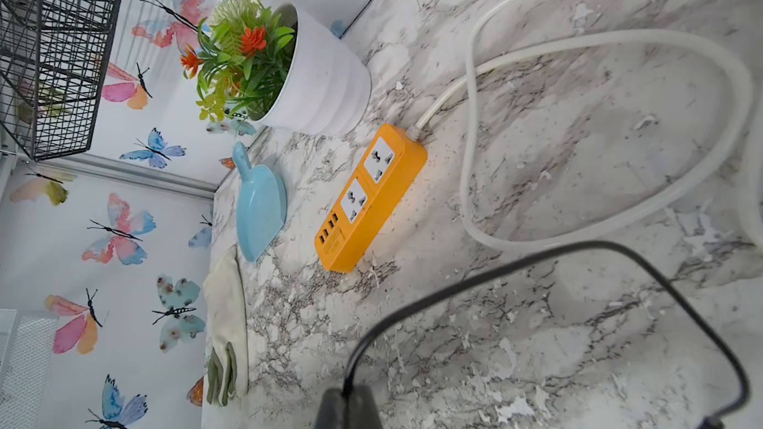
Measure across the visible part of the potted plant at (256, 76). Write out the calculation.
Actual size: about 15.6 cm
Opposite edges: (216, 121), (311, 17)
Size in pixels = sqrt((311 - 216)^2 + (121 - 17)^2) = 141 px
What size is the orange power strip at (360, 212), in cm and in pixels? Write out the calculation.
Actual size: about 15.5 cm
Opposite edges: (326, 269), (407, 137)
Size in pixels = sqrt((407 - 326)^2 + (269 - 137)^2) = 155 px
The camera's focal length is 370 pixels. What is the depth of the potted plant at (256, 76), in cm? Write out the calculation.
Depth = focal length * actual size / size in pixels = 370 * 15.6 / 141 = 40.9 cm
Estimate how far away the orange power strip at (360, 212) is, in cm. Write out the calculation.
Depth = focal length * actual size / size in pixels = 370 * 15.5 / 155 = 37.0 cm
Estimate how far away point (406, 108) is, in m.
0.390
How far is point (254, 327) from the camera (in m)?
0.577
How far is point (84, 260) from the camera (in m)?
0.724
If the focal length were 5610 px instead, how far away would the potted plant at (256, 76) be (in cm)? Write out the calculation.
Depth = focal length * actual size / size in pixels = 5610 * 15.6 / 141 = 620.7 cm
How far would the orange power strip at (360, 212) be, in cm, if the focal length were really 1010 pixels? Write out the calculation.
Depth = focal length * actual size / size in pixels = 1010 * 15.5 / 155 = 101.0 cm
